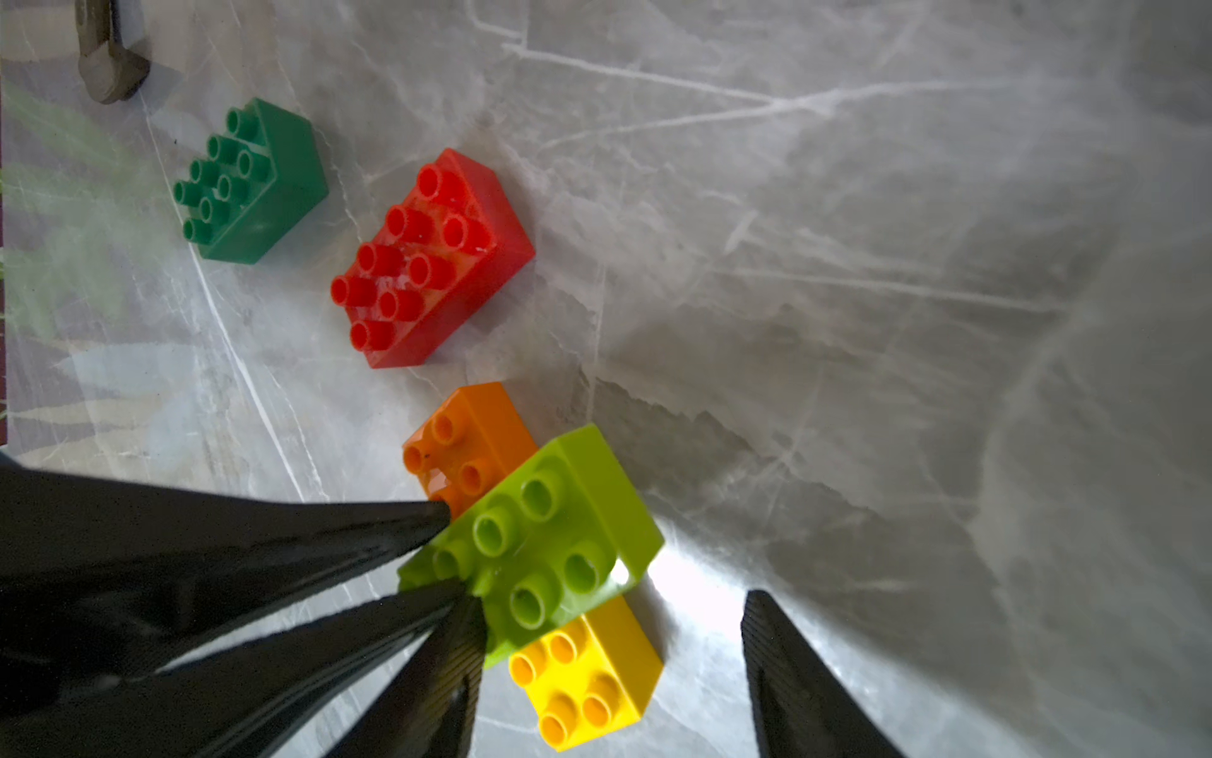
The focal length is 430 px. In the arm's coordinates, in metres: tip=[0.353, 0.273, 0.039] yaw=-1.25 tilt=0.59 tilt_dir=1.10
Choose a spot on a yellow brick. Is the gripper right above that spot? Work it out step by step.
Yellow brick: at (591, 690)
Spot straight below the gripper: (651, 558)
Gap right in the image ~ -0.009 m
Gap up in the image ~ -0.025 m
Image right, in the arm's axes = (cos(yaw), sin(yaw)) = (cos(-1.25), sin(-1.25)) = (0.315, -0.949)
Image up, in the arm's axes = (-sin(yaw), cos(yaw)) = (0.949, 0.315)
Move = gap right * image right + gap up * image up = -0.009 * (0.315, -0.949) + (-0.025) * (0.949, 0.315) = (-0.027, 0.001) m
New position = tip + move = (0.353, 0.273) + (-0.027, 0.001) = (0.326, 0.274) m
Length of the move = sqrt((-0.027)**2 + 0.001**2) = 0.027 m
Lined up (within 0.02 m)? 0.027 >= 0.02, so no
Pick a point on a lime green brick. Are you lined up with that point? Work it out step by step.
Lime green brick: at (557, 526)
Spot straight below the gripper: (651, 558)
Gap right in the image ~ -0.009 m
Gap up in the image ~ 0.022 m
Image right, in the arm's axes = (cos(yaw), sin(yaw)) = (cos(-1.25), sin(-1.25)) = (0.315, -0.949)
Image up, in the arm's axes = (-sin(yaw), cos(yaw)) = (0.949, 0.315)
Move = gap right * image right + gap up * image up = -0.009 * (0.315, -0.949) + 0.022 * (0.949, 0.315) = (0.018, 0.015) m
New position = tip + move = (0.353, 0.273) + (0.018, 0.015) = (0.371, 0.288) m
Length of the move = sqrt(0.018**2 + 0.015**2) = 0.023 m
Lined up (within 0.02 m)? 0.023 >= 0.02, so no
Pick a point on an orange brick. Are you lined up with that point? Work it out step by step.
Orange brick: at (473, 427)
Spot straight below the gripper: (651, 558)
Gap right in the image ~ -0.048 m
Gap up in the image ~ 0.035 m
Image right, in the arm's axes = (cos(yaw), sin(yaw)) = (cos(-1.25), sin(-1.25)) = (0.315, -0.949)
Image up, in the arm's axes = (-sin(yaw), cos(yaw)) = (0.949, 0.315)
Move = gap right * image right + gap up * image up = -0.048 * (0.315, -0.949) + 0.035 * (0.949, 0.315) = (0.018, 0.057) m
New position = tip + move = (0.353, 0.273) + (0.018, 0.057) = (0.371, 0.330) m
Length of the move = sqrt(0.018**2 + 0.057**2) = 0.060 m
Lined up (within 0.02 m)? 0.060 >= 0.02, so no
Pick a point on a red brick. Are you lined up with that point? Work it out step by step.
Red brick: at (432, 256)
Spot straight below the gripper: (651, 558)
Gap right in the image ~ -0.060 m
Gap up in the image ~ 0.081 m
Image right, in the arm's axes = (cos(yaw), sin(yaw)) = (cos(-1.25), sin(-1.25)) = (0.315, -0.949)
Image up, in the arm's axes = (-sin(yaw), cos(yaw)) = (0.949, 0.315)
Move = gap right * image right + gap up * image up = -0.060 * (0.315, -0.949) + 0.081 * (0.949, 0.315) = (0.058, 0.082) m
New position = tip + move = (0.353, 0.273) + (0.058, 0.082) = (0.411, 0.355) m
Length of the move = sqrt(0.058**2 + 0.082**2) = 0.100 m
Lined up (within 0.02 m)? 0.100 >= 0.02, so no
